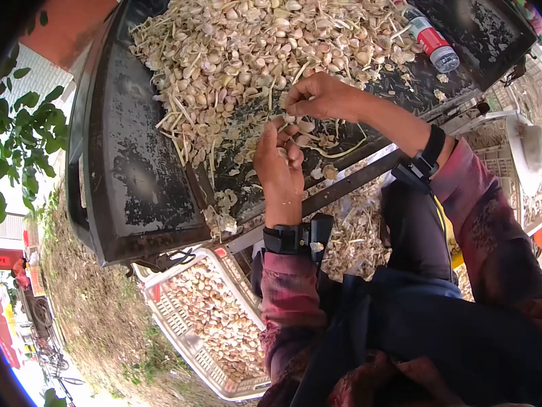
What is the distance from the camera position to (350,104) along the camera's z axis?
0.732ft

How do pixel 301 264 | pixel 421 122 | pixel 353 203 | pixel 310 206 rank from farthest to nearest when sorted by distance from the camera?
1. pixel 353 203
2. pixel 310 206
3. pixel 301 264
4. pixel 421 122

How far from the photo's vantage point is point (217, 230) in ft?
1.244

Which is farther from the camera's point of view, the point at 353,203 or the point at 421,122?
the point at 353,203

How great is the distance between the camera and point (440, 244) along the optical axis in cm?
31.8

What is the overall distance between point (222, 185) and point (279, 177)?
0.496ft

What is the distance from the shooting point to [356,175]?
312mm

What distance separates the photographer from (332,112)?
0.238 m

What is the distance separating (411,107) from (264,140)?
0.890 feet

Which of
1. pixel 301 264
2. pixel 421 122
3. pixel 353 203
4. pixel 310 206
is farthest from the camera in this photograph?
pixel 353 203

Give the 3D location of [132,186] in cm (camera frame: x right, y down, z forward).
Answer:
(-18.8, -2.4, 23.8)

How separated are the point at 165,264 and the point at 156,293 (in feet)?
1.714

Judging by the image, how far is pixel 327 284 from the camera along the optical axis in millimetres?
400

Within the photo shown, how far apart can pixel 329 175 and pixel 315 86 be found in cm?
14.2

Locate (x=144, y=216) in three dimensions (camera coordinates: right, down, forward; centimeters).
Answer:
(-16.7, 1.6, 23.7)

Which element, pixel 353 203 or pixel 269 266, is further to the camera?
pixel 353 203

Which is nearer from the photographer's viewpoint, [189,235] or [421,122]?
[421,122]

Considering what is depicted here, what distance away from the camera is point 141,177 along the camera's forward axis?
25.7 centimetres

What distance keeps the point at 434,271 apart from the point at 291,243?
33.9cm

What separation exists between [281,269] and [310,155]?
0.619ft

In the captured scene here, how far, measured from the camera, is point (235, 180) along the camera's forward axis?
0.378 m

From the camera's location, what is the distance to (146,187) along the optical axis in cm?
25.8

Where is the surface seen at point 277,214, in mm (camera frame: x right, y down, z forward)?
(8, 16, 284)
